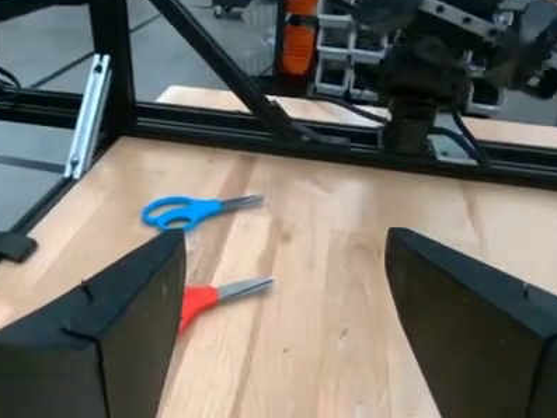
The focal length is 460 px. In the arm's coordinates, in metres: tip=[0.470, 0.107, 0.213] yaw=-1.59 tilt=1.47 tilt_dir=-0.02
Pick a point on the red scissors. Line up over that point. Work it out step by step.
Red scissors: pixel (202, 298)
Where the gripper would land: below the image
Offset right in the image: about -0.039 m
Offset up in the image: about 0.182 m
Image right, in the arm's axes = (cos(yaw), sin(yaw)) = (cos(-1.59), sin(-1.59)) = (-0.019, -1.000)
Image up, in the arm's axes = (-sin(yaw), cos(yaw)) = (1.000, -0.019)
Move = offset right * image right + offset up * image up = -0.039 * (-0.019, -1.000) + 0.182 * (1.000, -0.019) = (0.183, 0.036) m
New position = tip + move = (0.470, 0.107) + (0.183, 0.036) = (0.653, 0.143) m
Length of the move = sqrt(0.183^2 + 0.036^2) = 0.187 m
Lined up before the move (within 0.02 m)? 0.187 >= 0.02, so no
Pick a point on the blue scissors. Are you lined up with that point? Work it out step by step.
Blue scissors: pixel (192, 209)
Where the gripper would land: below the image
Offset right in the image: about -0.058 m
Offset up in the image: about 0.298 m
Image right, in the arm's axes = (cos(yaw), sin(yaw)) = (cos(-1.59), sin(-1.59)) = (-0.019, -1.000)
Image up, in the arm's axes = (-sin(yaw), cos(yaw)) = (1.000, -0.019)
Move = offset right * image right + offset up * image up = -0.058 * (-0.019, -1.000) + 0.298 * (1.000, -0.019) = (0.299, 0.052) m
New position = tip + move = (0.470, 0.107) + (0.299, 0.052) = (0.769, 0.159) m
Length of the move = sqrt(0.299^2 + 0.052^2) = 0.303 m
Lined up (within 0.02 m)? 0.303 >= 0.02, so no
